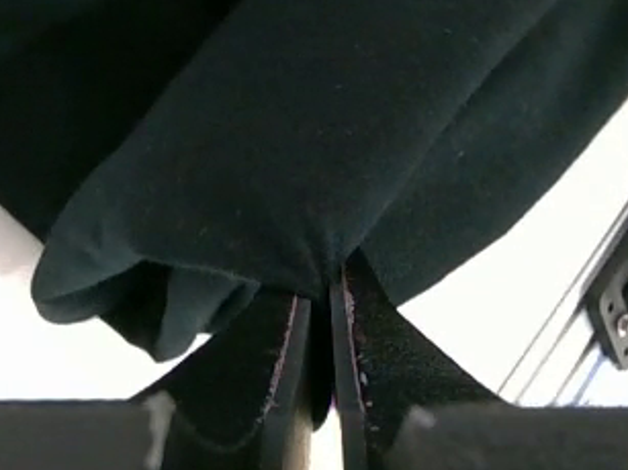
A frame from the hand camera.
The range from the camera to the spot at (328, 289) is 12.3 cm.
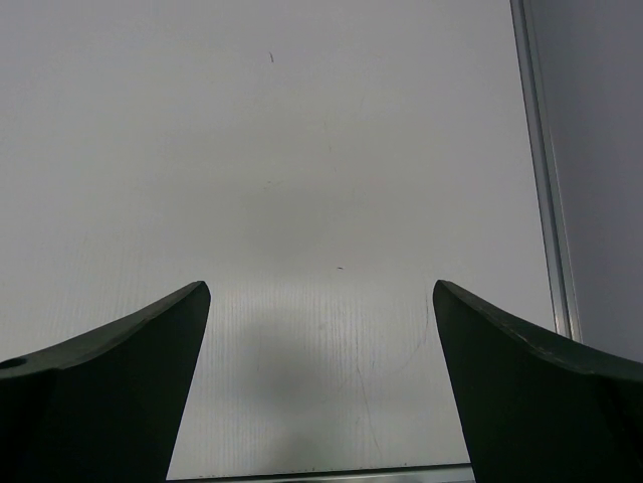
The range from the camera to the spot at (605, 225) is 41.5 cm.
